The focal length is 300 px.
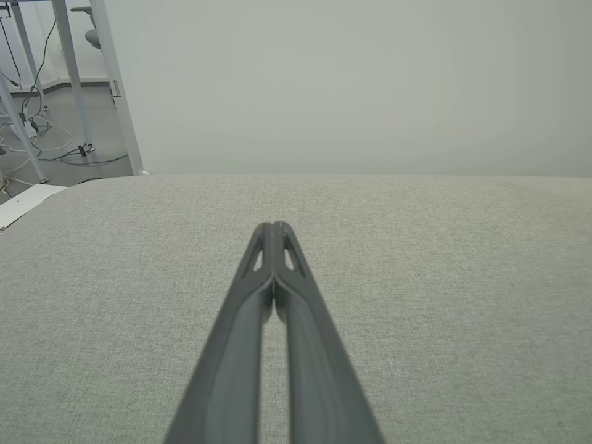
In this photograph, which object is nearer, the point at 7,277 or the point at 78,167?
the point at 7,277

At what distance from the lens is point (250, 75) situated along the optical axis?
1.961 feet

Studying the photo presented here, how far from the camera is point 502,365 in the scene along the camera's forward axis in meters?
0.229

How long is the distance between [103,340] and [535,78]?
83.2 centimetres

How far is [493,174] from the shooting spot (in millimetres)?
746

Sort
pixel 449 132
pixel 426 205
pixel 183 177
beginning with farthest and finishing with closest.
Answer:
pixel 449 132, pixel 183 177, pixel 426 205

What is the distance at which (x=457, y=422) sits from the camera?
199 millimetres

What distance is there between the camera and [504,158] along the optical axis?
0.722 meters

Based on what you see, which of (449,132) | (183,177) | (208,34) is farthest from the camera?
(449,132)

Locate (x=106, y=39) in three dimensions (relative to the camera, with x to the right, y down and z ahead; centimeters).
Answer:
(-38.1, -37.2, 54.5)

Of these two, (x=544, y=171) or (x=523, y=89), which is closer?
(x=523, y=89)

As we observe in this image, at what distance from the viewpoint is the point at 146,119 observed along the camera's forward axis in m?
0.645

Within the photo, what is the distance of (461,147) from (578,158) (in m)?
0.278

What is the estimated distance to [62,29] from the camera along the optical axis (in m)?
1.082

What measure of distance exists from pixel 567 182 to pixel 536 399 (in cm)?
43.7

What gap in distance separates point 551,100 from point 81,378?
0.890 metres

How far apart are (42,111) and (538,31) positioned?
2.656 meters

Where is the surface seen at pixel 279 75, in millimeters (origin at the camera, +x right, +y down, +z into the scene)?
(-33, -300, 600)

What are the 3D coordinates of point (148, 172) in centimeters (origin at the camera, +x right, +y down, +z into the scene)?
(-37.6, -12.8, 72.4)

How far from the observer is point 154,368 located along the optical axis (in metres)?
0.207

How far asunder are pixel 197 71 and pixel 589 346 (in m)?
0.683

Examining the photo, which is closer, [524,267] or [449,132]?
[524,267]

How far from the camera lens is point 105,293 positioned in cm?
25.4
